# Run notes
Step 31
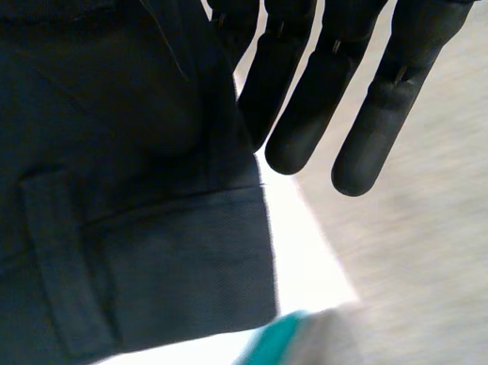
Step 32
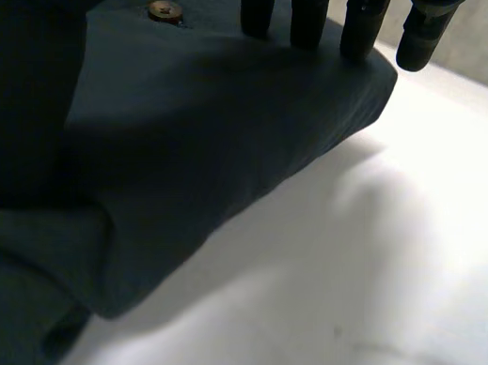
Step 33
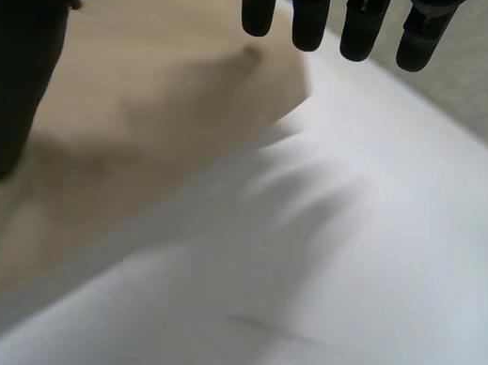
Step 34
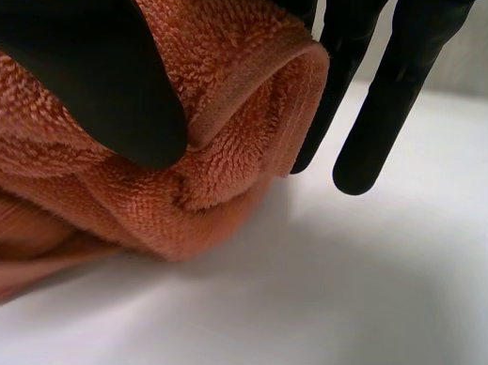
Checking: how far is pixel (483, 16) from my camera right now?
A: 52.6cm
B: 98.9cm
A
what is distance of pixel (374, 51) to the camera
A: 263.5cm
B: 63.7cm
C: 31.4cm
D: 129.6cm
B
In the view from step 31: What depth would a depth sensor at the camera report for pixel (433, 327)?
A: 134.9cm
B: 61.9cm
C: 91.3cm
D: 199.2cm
B
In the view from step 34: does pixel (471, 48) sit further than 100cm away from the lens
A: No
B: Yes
A
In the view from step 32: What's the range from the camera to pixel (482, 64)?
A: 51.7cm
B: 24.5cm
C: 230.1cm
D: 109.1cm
A
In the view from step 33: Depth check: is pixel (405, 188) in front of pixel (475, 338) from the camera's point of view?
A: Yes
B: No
B
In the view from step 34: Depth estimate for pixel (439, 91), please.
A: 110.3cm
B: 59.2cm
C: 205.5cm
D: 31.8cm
B
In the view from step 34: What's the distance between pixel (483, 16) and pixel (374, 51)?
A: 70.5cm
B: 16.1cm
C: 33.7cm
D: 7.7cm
B
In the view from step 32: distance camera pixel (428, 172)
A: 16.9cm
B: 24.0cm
B
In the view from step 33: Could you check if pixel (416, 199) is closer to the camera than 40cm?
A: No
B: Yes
B
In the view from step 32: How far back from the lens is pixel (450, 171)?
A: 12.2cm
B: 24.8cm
B
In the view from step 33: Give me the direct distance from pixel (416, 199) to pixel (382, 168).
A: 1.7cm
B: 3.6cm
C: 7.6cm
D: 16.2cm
B
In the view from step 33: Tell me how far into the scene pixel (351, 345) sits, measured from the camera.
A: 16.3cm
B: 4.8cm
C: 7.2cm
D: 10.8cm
A
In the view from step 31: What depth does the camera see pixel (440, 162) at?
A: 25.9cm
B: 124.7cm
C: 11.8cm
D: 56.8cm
D
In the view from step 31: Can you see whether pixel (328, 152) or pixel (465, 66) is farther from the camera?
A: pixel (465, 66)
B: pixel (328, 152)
B
